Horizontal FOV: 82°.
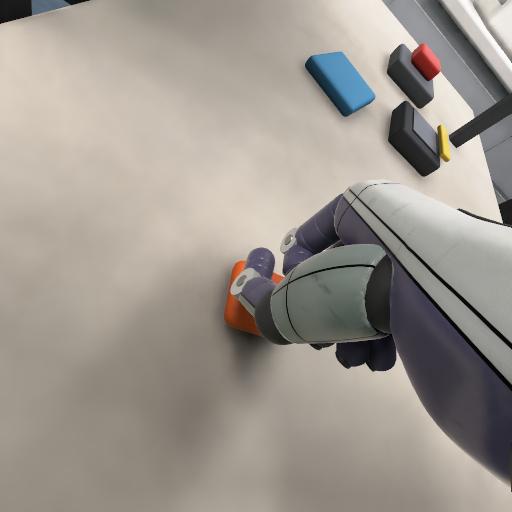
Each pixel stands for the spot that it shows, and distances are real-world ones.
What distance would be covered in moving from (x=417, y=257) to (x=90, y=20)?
27.9 centimetres

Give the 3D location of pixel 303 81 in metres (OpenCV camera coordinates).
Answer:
(0.060, -0.221, 0.370)

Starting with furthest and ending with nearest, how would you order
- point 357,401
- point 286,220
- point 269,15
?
point 269,15 > point 286,220 > point 357,401

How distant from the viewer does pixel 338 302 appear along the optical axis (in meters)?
0.082

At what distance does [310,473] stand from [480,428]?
0.156 meters

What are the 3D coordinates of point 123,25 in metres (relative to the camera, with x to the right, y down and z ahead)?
(-0.105, -0.183, 0.233)

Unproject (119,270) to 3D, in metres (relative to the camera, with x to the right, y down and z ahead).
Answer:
(-0.073, 0.008, 0.157)

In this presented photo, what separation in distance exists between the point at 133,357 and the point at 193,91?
216mm

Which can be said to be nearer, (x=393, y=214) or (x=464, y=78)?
(x=393, y=214)

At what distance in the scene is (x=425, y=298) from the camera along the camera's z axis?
0.061m

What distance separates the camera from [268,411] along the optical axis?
0.564ft

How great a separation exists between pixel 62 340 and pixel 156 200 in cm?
9.5

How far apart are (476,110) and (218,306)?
1898 mm

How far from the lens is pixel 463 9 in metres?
1.229

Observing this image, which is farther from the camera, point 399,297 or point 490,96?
point 490,96

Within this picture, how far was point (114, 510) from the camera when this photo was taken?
119 mm

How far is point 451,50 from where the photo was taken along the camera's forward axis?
1356 mm

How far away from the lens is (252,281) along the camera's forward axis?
13.6cm

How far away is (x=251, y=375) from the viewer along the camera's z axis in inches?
6.89

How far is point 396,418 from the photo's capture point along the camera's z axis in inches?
8.92

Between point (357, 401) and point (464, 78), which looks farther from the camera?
point (464, 78)

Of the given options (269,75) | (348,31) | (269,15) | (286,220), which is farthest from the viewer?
(348,31)

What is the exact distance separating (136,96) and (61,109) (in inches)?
2.14
